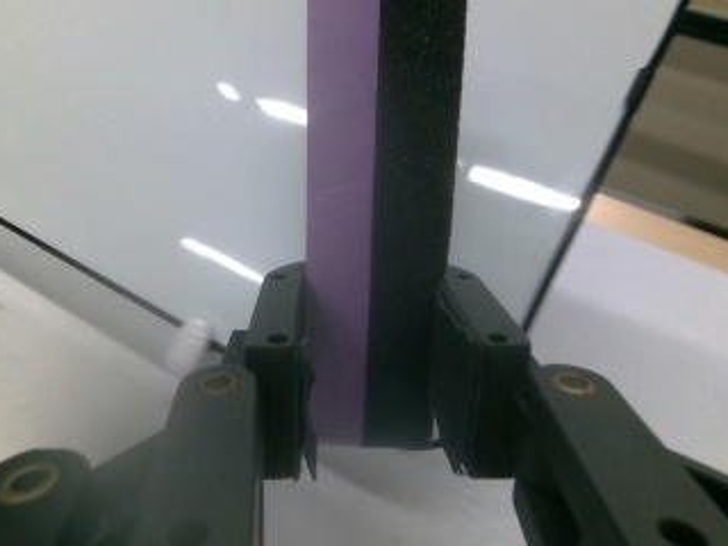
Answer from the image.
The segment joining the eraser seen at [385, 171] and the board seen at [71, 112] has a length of 18 cm.
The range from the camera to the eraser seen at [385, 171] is 9 cm.
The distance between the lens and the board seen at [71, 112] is 20 cm.
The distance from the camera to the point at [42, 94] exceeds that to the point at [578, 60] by 4 cm.
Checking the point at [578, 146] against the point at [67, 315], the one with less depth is the point at [578, 146].
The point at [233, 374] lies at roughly 7 cm from the camera.
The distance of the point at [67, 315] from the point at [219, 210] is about 9 cm.
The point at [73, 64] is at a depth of 21 cm.
